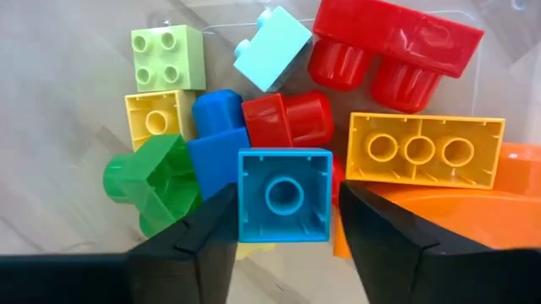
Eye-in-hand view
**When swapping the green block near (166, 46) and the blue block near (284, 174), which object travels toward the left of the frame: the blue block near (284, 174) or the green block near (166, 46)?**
the blue block

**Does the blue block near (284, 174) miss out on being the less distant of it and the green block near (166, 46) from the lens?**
no

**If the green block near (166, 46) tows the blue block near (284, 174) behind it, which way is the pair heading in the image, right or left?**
left

